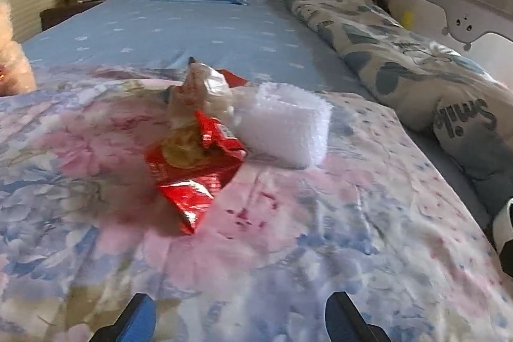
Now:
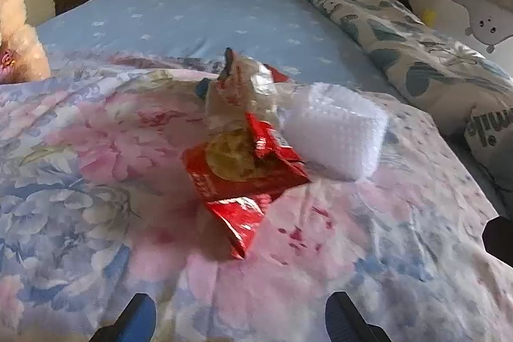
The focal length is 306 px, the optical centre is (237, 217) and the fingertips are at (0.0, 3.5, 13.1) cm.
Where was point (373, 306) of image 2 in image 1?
[312, 275]
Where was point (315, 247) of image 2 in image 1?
[259, 225]
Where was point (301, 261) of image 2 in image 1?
[245, 236]
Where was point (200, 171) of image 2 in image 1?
[156, 161]
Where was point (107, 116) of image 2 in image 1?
[84, 122]
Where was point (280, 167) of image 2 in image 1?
[223, 154]
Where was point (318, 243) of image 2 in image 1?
[263, 221]
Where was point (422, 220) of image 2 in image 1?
[370, 201]
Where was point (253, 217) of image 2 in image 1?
[202, 200]
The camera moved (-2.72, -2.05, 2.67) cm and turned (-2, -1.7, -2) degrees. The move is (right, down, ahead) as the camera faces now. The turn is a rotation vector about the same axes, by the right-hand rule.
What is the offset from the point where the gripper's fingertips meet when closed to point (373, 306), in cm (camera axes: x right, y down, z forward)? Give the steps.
Same point in image 1: (312, 275)
Lens distortion: too large to triangulate
Estimated depth ≈ 16.4 cm
Right of the camera ≈ 8.1 cm
Down from the camera ≈ 5.2 cm
From the fingertips = (right, down, depth) − fingertips = (8.1, 5.2, 16.4) − (0.0, 3.5, 13.1) = (8.1, 1.7, 3.3) cm
If I closed now, would that point be between the fingertips? no
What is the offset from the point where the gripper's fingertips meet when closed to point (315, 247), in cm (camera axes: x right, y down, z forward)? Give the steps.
Same point in image 1: (259, 225)
Lens distortion: small
With the camera's turn undone = (259, 225) rotated by (2, 1.7, 2) degrees = (268, 215)
Disparity in x = 268 − 315 = -47 px
Pixels from centre = 268 − 237 = 31 px
Depth = (focal length × move right − pixels from centre × move ahead) / disparity = (306 × (-2.72) − 31 × 2.67) / (-47) = (-832.32 − 82.77) / (-47) = -915.09 / (-47) = 19.5 cm
Right of the camera = (x − centre x) × depth / focal length = (315 − 237) × 19.5 / 306 = 5.0 cm
Down from the camera = (y − centre y) × depth / focal length = (247 − 217) × 19.5 / 306 = 1.9 cm
From the fingertips = (right, down, depth) − fingertips = (5.0, 1.9, 19.5) − (0.0, 3.5, 13.1) = (5.0, -1.6, 6.4) cm
If I closed now, would that point be between the fingertips? no
